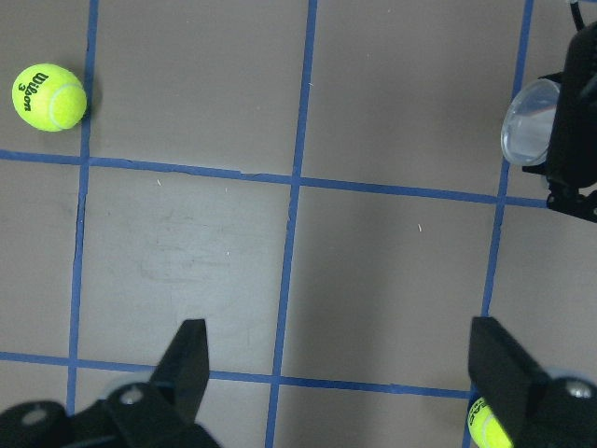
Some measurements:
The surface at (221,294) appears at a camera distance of 51 cm.
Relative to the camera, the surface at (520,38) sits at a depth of 49 cm.
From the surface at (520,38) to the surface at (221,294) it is 45 cm.
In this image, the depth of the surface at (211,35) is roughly 48 cm.
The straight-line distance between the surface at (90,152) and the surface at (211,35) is 19 cm.
